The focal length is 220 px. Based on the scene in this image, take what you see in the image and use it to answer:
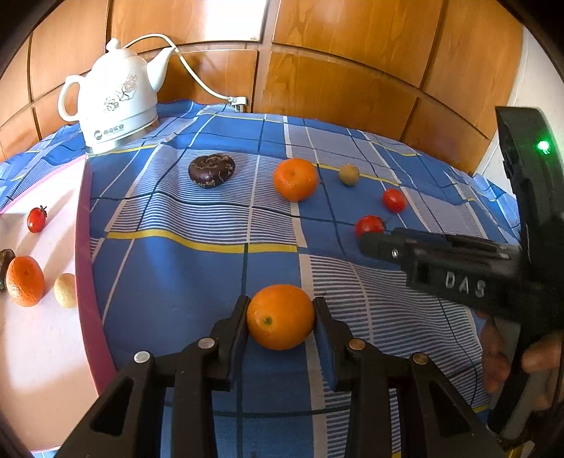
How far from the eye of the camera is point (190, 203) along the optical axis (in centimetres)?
17.8

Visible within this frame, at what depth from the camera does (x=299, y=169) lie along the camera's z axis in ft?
0.612

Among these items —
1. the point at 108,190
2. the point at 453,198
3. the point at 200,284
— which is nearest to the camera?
the point at 200,284

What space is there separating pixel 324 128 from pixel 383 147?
5.14 inches

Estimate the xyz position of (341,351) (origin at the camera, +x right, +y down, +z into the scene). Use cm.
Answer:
(2.3, 4.0, 7.3)

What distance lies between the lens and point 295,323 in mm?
97

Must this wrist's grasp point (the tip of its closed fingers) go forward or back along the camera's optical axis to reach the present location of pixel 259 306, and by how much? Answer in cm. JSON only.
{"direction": "back", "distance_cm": 3.1}

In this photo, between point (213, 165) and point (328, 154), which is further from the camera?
point (328, 154)

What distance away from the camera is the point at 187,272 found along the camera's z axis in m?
0.133

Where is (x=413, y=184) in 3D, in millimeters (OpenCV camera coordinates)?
(220, -101, 299)

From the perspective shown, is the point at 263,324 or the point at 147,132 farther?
the point at 147,132

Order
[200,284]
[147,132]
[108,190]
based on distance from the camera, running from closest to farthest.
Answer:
[200,284]
[108,190]
[147,132]

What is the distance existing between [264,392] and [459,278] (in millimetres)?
106

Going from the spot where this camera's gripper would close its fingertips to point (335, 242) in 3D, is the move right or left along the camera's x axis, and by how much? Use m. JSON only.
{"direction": "right", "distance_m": 0.046}

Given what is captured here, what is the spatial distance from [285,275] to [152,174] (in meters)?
0.173

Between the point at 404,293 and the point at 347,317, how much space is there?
6.5 centimetres

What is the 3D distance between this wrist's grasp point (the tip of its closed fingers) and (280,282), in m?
0.015

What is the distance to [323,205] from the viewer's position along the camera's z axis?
21.1 cm

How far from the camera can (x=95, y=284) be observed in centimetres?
11.2

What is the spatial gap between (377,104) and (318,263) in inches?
18.40

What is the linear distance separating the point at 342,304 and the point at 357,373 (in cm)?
7.3

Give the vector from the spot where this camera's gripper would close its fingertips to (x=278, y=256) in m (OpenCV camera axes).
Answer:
(-0.001, -0.027, 0.024)

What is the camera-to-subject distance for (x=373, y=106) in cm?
40.0

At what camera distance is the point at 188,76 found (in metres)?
0.329

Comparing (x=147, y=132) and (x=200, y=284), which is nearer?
(x=200, y=284)

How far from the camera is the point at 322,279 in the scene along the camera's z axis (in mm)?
147

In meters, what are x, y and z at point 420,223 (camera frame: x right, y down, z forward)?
(0.174, -0.028, 0.229)
